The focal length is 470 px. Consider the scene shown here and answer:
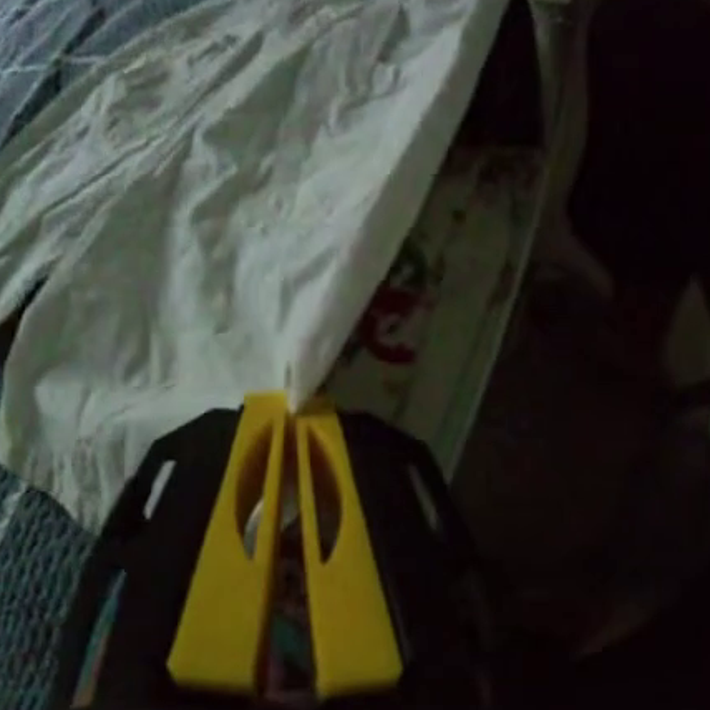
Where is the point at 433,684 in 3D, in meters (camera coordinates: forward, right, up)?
(0.057, 0.013, -0.047)

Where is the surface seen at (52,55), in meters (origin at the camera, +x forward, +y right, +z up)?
(0.505, -0.411, 0.445)

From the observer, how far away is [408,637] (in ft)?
0.211

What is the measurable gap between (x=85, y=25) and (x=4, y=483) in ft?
2.134

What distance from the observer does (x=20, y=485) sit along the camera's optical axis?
0.264 m

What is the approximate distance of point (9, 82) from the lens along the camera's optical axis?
1.681ft

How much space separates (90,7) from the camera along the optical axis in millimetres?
548

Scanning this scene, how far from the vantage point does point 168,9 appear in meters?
0.487

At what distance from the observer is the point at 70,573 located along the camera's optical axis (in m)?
0.234

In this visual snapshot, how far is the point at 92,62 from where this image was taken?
0.469m

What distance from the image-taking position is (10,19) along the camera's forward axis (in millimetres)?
639

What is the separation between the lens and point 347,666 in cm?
6.0

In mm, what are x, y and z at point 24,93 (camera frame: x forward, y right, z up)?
(480, -431, 371)
